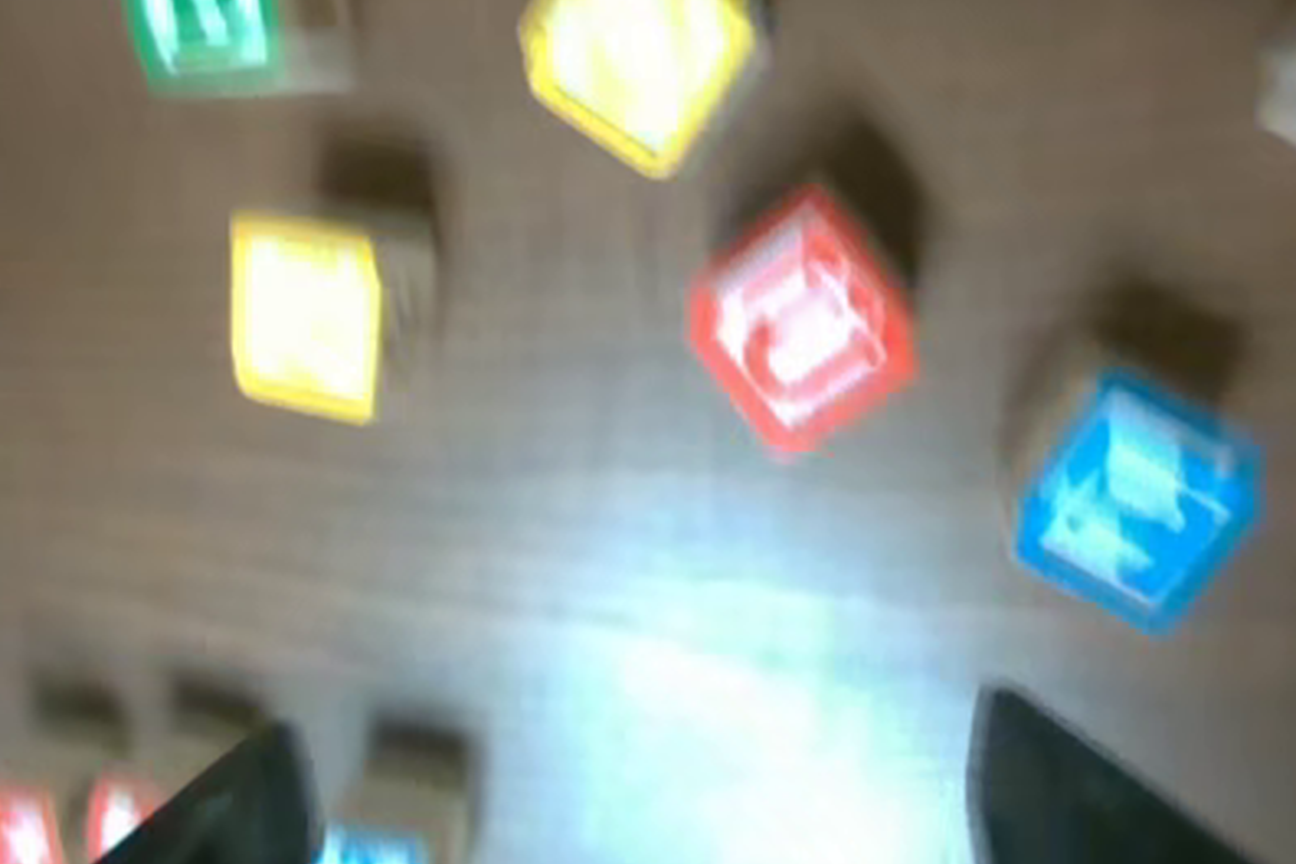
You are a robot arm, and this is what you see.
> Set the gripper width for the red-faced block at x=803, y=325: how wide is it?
about 35 millimeters
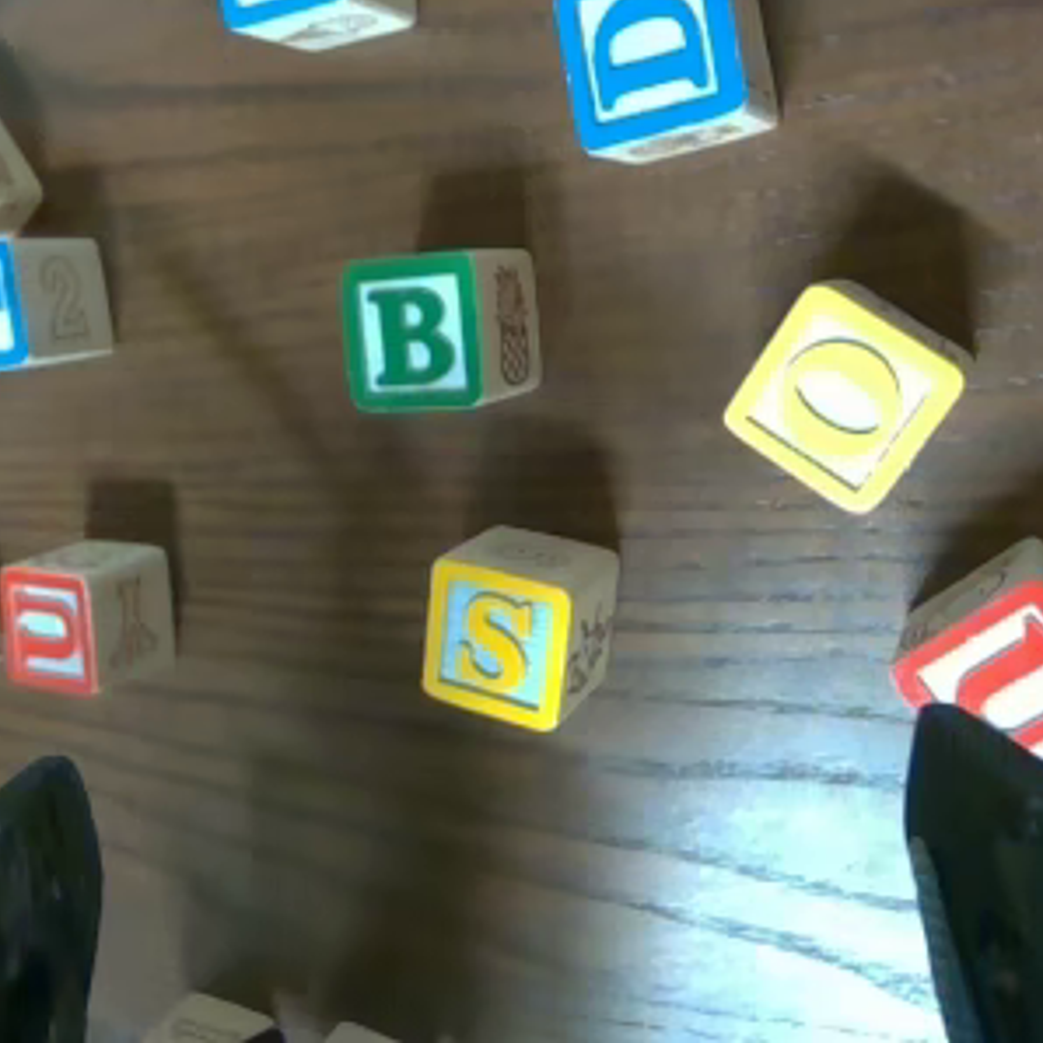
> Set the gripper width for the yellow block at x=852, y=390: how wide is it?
about 29 millimeters
